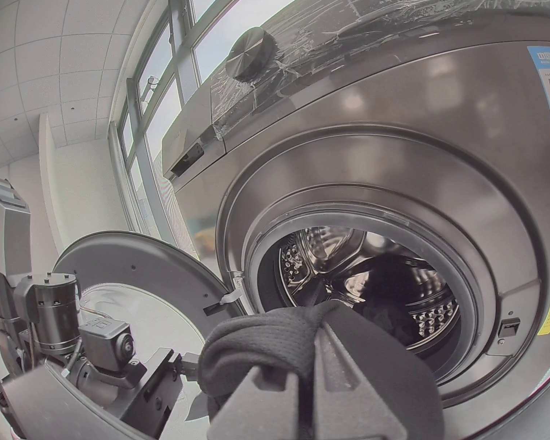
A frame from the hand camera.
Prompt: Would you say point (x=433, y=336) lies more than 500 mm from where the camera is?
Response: No

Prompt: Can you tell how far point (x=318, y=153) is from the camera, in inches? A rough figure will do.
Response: 6 in

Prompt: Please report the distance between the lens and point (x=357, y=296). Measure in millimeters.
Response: 545 mm

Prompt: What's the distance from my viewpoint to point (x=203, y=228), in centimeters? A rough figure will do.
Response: 34 cm

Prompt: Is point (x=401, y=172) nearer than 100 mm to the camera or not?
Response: No

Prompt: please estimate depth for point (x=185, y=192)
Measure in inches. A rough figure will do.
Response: 13 in

